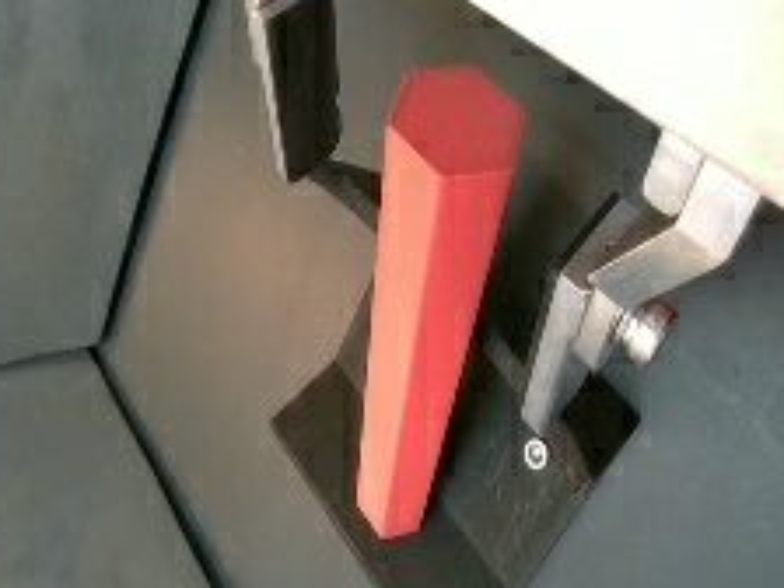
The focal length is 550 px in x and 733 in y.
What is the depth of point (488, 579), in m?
0.232
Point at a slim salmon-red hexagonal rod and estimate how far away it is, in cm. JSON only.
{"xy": [453, 138], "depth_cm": 11.9}
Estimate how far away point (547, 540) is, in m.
0.219
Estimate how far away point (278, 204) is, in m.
0.296
